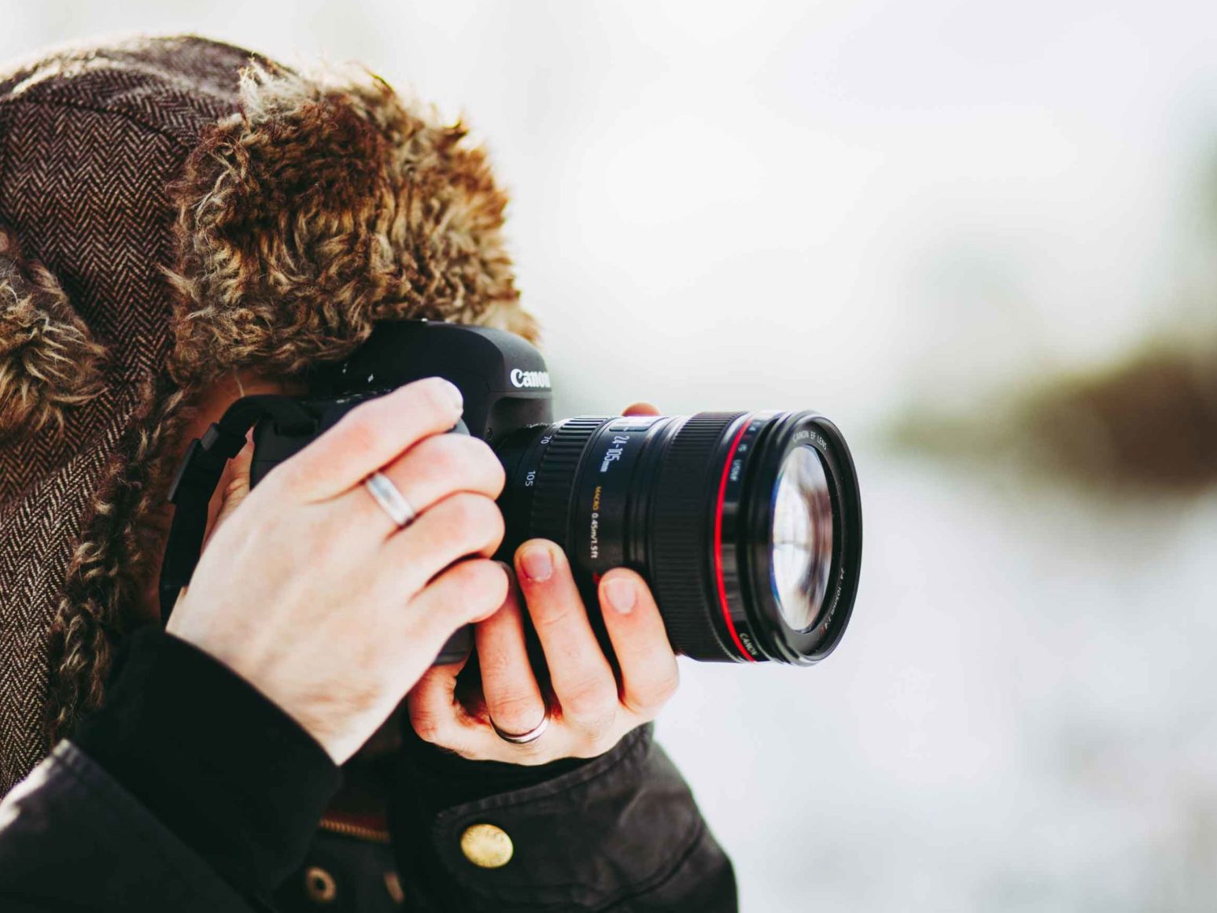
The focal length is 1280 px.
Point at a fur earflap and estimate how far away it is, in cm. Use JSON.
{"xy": [333, 226], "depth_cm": 46.9}
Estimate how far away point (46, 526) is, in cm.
44.7
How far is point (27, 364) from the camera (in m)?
0.44
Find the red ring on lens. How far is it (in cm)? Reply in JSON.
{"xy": [717, 541], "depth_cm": 41.6}
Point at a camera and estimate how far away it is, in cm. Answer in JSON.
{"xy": [598, 490], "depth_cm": 43.8}
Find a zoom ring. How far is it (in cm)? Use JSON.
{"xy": [691, 538], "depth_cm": 42.0}
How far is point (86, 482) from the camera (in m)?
0.45
